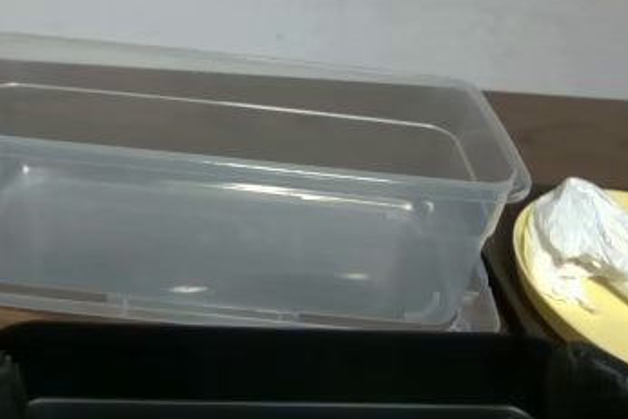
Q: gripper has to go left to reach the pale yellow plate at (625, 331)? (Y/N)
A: N
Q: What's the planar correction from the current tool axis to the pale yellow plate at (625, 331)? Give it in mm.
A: right: 196, then down: 156
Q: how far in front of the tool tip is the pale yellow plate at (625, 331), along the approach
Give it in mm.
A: 188
